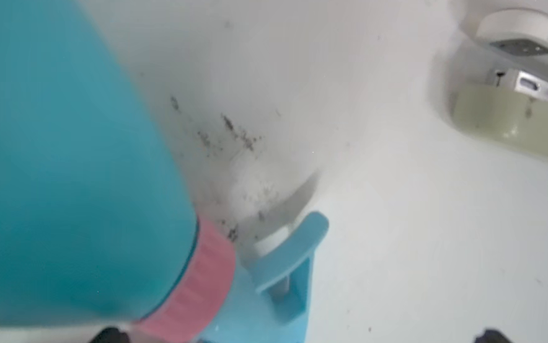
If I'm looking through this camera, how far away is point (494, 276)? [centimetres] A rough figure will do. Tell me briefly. It's roughly 17 centimetres from the lens.
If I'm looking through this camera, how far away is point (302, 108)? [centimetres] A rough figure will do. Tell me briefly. About 14 centimetres from the camera.
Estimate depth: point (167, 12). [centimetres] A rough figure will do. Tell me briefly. The camera is 13 centimetres from point (167, 12).
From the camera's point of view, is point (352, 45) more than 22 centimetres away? no
